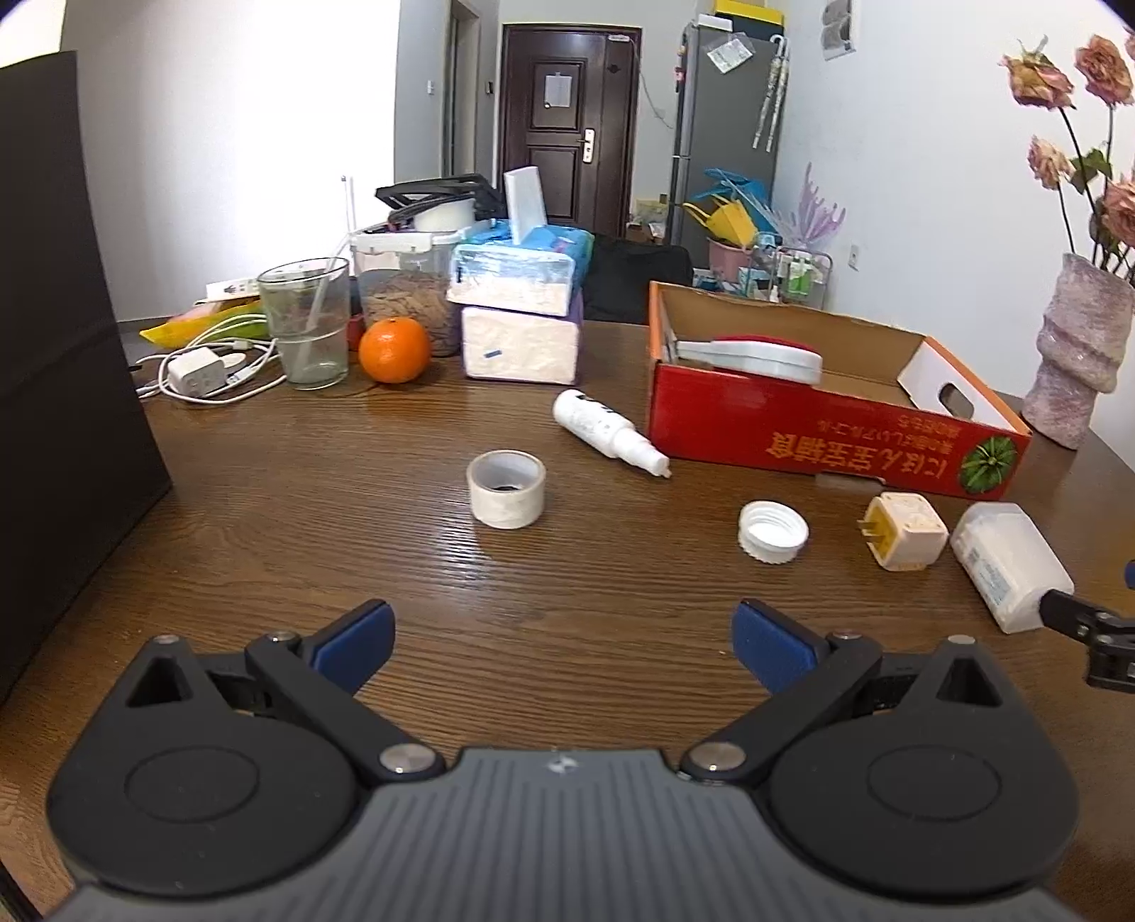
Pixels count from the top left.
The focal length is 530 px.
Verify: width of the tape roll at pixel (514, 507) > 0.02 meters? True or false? True
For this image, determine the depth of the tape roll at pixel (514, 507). 0.300 meters
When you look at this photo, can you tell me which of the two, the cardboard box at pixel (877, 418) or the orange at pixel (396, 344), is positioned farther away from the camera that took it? The orange
